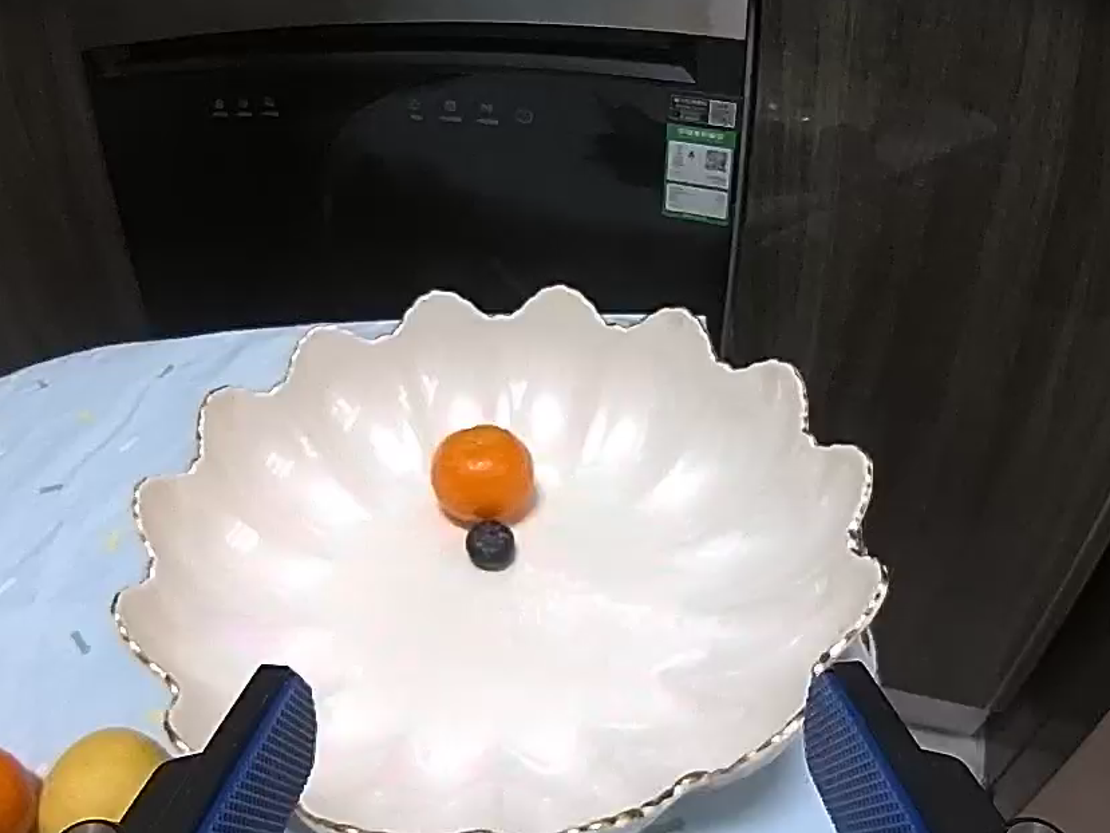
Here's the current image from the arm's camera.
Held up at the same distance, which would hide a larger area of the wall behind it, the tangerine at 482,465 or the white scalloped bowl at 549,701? the white scalloped bowl
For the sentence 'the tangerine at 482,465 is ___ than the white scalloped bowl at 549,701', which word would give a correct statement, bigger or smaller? smaller
